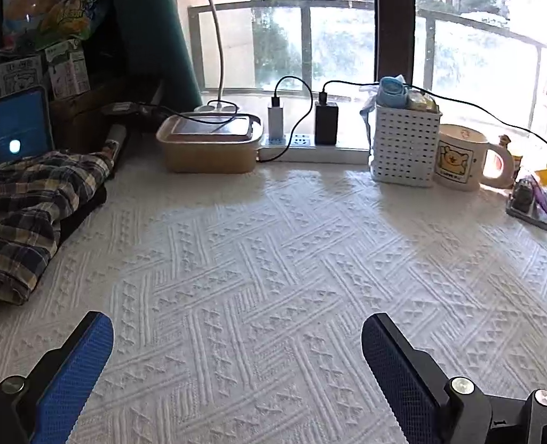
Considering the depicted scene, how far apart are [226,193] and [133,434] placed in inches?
13.09

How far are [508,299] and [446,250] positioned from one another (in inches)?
3.75

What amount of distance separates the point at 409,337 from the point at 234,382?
145 mm

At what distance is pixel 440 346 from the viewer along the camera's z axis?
0.231 metres

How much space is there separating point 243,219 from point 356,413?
26.0 centimetres

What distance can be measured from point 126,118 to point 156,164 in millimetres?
96

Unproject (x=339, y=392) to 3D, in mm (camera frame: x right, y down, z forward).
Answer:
(49, 119, 207)

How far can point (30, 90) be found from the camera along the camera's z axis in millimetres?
438

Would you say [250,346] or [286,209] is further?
[286,209]

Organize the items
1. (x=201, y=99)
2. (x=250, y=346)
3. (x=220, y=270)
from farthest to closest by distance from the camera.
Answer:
(x=201, y=99)
(x=220, y=270)
(x=250, y=346)

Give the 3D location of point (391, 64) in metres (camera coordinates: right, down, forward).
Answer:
(0.216, -0.275, 0.507)

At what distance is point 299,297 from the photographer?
11.33 inches

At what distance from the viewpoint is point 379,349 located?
98mm

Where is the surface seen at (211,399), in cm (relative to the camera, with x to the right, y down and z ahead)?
(-4.1, 12.4, 20.3)

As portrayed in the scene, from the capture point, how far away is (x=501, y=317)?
0.245 meters

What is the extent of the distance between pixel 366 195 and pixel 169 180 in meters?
0.289

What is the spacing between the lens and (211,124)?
49.2 centimetres

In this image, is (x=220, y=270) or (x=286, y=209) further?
(x=286, y=209)

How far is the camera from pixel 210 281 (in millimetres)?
304

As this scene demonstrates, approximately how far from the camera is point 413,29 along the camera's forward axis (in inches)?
18.06

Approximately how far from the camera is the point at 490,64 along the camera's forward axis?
137.9cm

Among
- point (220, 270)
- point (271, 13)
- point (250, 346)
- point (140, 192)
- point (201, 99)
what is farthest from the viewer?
point (271, 13)

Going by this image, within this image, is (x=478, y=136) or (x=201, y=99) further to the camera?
(x=201, y=99)
